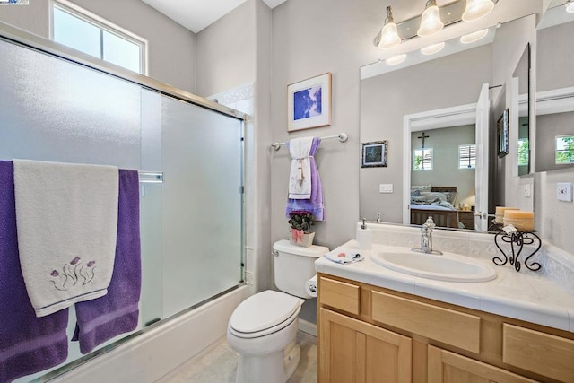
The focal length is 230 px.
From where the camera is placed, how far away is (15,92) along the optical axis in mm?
928

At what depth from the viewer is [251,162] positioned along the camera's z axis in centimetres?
190

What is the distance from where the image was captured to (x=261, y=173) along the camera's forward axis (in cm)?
192

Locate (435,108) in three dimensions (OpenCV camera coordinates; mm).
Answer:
(851, -478, 1305)

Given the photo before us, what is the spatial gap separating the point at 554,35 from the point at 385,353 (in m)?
1.47

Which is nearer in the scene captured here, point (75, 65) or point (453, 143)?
point (75, 65)

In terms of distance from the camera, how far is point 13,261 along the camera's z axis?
2.77 feet

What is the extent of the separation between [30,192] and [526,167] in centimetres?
209

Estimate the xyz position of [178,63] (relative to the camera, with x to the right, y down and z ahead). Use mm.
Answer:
(-1079, -1270, 2254)

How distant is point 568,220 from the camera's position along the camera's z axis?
2.79ft

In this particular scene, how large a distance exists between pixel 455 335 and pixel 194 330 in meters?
1.50

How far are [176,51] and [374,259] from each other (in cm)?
254

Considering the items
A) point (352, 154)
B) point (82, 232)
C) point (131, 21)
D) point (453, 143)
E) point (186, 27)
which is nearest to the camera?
point (82, 232)

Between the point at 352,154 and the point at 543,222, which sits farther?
the point at 352,154

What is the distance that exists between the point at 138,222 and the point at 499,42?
2066 millimetres

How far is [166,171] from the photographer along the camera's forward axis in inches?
57.7

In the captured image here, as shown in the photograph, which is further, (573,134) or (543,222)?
(543,222)

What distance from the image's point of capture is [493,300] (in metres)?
0.76

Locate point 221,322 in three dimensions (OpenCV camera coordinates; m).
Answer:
(-0.50, 0.99, 1.73)

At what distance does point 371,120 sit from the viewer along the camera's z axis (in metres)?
1.50

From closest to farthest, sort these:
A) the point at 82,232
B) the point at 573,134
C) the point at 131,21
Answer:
the point at 573,134
the point at 82,232
the point at 131,21

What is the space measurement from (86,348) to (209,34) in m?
2.55

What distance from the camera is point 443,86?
1.29 metres
